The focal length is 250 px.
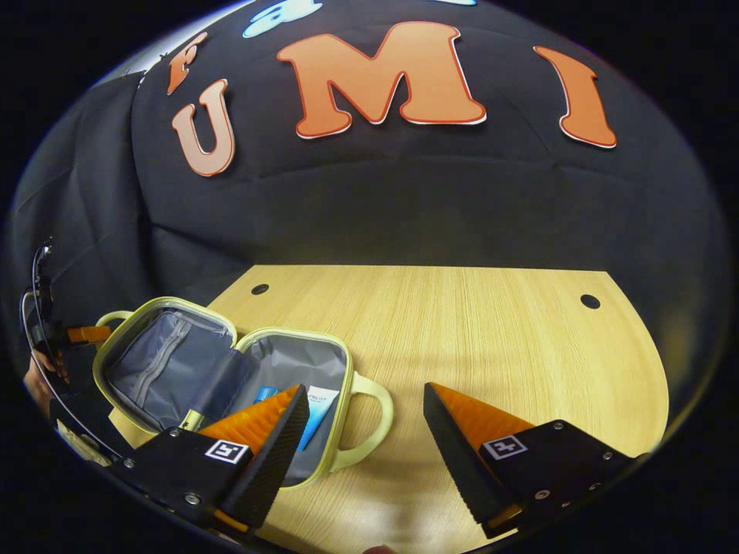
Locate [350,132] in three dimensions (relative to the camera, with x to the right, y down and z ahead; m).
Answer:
(-0.032, -0.305, 0.386)

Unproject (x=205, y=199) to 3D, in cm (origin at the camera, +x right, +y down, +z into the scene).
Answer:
(-46.6, -25.6, 56.0)

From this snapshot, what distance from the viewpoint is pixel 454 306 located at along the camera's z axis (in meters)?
0.47

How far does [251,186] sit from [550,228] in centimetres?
69.1

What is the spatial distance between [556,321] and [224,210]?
0.86 m

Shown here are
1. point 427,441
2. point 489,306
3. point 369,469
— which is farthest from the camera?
point 489,306

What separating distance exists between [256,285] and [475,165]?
24.81 inches

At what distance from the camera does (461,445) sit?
7.4cm

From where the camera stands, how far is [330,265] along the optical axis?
0.66m

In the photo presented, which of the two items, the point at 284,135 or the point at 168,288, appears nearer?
the point at 284,135

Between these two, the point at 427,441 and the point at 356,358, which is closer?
the point at 427,441

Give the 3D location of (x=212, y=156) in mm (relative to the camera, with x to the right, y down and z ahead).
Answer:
(-392, -352, 461)

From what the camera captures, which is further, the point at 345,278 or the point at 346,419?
the point at 345,278

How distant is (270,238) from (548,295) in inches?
28.03

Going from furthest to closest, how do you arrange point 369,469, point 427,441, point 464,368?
point 464,368 > point 427,441 > point 369,469

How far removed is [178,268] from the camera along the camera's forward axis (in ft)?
2.28

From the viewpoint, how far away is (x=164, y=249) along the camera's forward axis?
0.66 metres

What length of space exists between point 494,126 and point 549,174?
146 mm

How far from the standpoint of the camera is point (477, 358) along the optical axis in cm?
36.0

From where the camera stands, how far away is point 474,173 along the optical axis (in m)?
0.39

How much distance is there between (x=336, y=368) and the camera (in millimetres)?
359

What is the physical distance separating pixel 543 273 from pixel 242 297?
0.79 metres

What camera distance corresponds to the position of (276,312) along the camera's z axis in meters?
0.53
